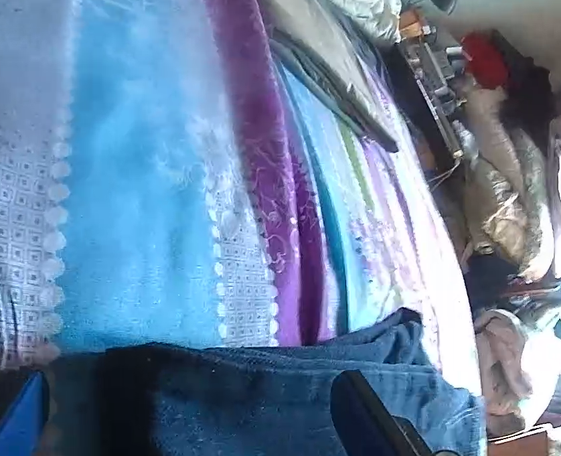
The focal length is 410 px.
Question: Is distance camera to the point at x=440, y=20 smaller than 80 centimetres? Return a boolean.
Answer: false

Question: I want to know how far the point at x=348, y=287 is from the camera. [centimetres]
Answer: 30.0 centimetres

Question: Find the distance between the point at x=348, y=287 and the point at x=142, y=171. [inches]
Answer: 7.2 inches

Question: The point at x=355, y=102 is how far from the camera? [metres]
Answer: 0.458 metres

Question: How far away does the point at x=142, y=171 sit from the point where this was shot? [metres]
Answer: 0.170 metres

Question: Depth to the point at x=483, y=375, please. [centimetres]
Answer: 125.7 centimetres

